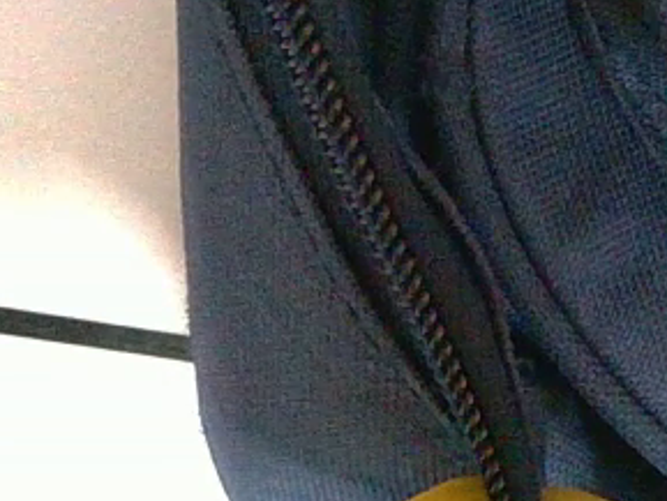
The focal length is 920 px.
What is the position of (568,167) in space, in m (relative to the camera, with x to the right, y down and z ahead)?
(0.032, -0.011, 0.121)

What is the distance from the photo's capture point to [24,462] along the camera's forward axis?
140 millimetres

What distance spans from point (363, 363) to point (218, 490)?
0.044 meters

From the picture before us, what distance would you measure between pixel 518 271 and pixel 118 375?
6.0 centimetres

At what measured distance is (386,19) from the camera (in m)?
0.119

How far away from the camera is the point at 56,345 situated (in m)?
0.138

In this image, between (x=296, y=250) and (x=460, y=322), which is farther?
(x=296, y=250)

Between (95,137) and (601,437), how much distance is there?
0.274 ft

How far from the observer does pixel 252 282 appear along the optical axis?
116 millimetres

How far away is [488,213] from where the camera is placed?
0.393 ft

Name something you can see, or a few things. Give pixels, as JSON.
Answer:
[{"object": "zipper", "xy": [335, 128]}]

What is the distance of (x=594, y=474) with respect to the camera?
13.2 centimetres

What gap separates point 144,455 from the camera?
143 millimetres

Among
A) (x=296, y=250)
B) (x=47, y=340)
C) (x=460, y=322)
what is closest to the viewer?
(x=460, y=322)

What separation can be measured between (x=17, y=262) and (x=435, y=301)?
6.9 centimetres

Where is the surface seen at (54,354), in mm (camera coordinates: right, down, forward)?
(-39, 14, 138)

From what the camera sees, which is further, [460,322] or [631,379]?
[631,379]

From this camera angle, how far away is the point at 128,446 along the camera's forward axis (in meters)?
0.142
